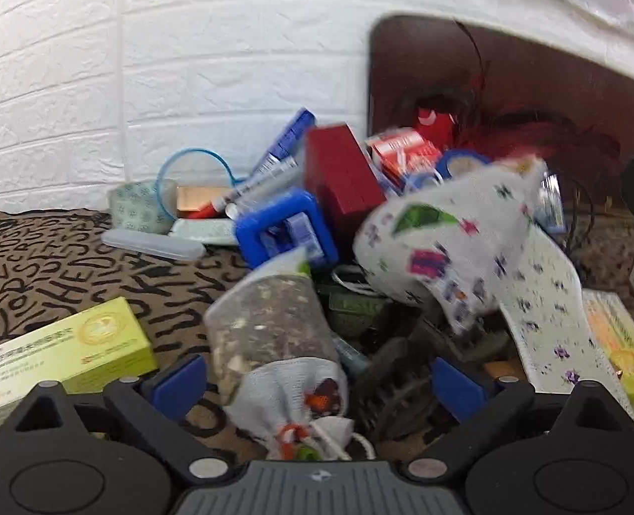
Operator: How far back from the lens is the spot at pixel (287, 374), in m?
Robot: 0.153
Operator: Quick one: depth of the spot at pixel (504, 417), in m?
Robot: 0.072
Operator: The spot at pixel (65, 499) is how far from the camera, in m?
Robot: 0.041
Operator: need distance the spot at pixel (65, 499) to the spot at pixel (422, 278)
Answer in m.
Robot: 0.155
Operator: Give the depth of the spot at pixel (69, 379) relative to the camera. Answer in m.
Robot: 0.169
